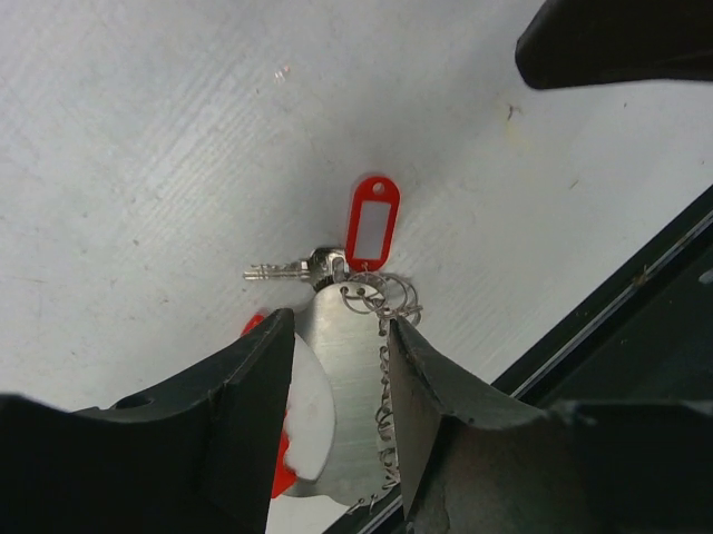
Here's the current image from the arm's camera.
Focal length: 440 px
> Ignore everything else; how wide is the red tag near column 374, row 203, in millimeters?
22 mm
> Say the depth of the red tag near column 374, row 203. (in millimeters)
209 mm
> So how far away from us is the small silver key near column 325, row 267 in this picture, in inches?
8.6 in
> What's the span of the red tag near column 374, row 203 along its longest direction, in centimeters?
4.7 cm
